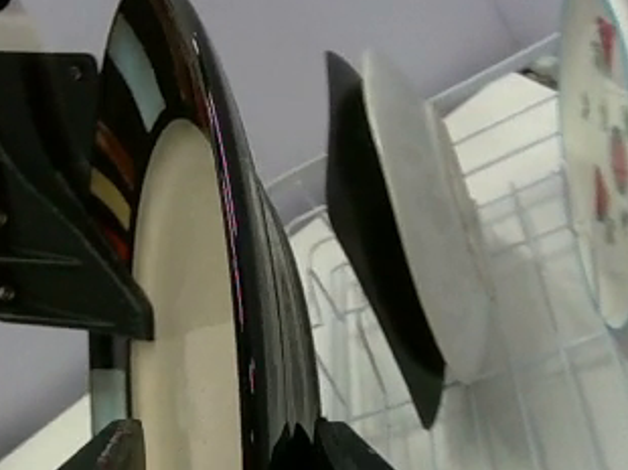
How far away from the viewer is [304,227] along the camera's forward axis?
0.817 m

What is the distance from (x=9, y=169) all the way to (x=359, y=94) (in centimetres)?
22.7

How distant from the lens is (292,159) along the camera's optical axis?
2.700 feet

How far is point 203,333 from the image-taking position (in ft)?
0.779

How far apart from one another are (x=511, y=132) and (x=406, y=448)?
0.327 metres

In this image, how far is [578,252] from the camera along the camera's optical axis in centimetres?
59.0

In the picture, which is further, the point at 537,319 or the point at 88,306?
the point at 537,319

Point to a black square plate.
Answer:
[381, 244]

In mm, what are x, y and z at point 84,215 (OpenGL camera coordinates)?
(-83, 7, -282)

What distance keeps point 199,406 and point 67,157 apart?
11.2 centimetres

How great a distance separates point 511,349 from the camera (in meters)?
0.558

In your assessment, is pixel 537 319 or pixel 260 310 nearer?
pixel 260 310

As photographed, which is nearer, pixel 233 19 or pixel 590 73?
pixel 590 73

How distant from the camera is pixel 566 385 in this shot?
1.684 feet

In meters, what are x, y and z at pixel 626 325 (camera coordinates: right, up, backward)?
(0.170, -0.050, -0.453)

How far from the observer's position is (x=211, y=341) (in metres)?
0.233

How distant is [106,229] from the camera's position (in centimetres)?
28.1

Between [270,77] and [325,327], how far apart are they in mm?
253
